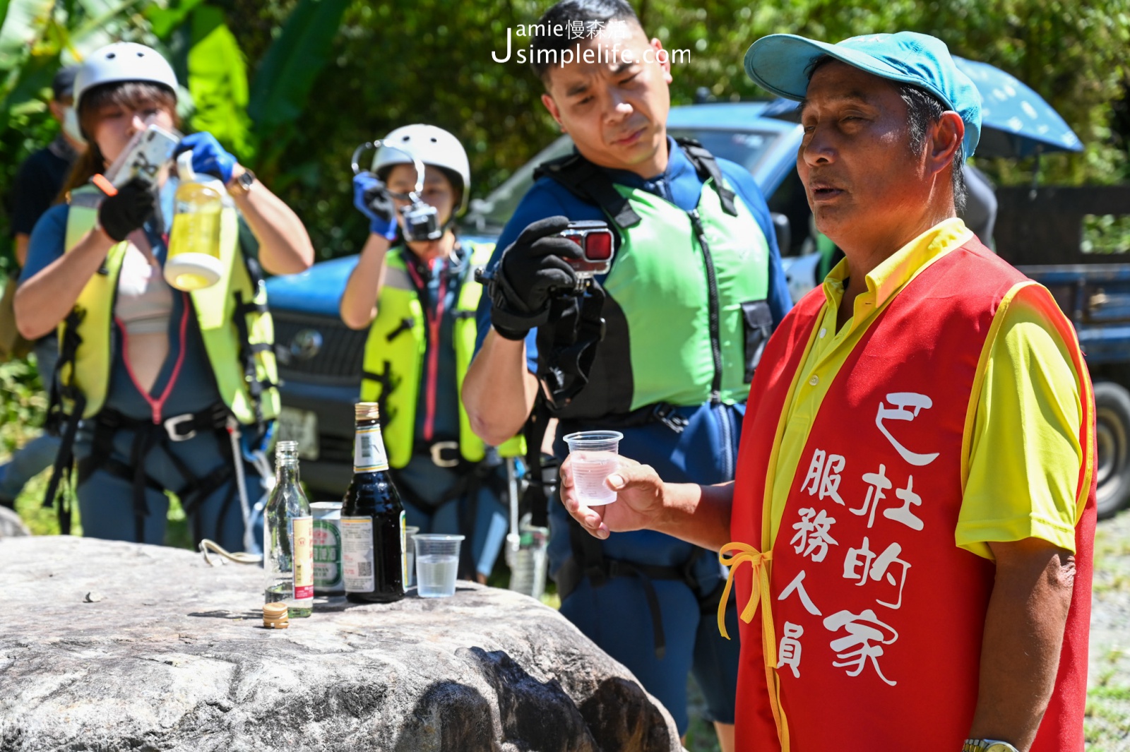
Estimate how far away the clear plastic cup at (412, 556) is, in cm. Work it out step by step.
Edge pixels: (412, 525), (412, 586)
True size ≈ 15.3 cm
Size in the image = 586 − 525 = 61 px
Focal length ≈ 1160 px
Distance = focal length × true size / size in the image = 1160 × 15.3 / 61 = 291.0 cm
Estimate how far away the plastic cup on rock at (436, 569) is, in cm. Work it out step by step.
Edge pixels: (439, 533), (439, 597)
True size ≈ 15.2 cm
Size in the image = 597 − 533 = 64 px
Distance = focal length × true size / size in the image = 1160 × 15.2 / 64 = 275.5 cm
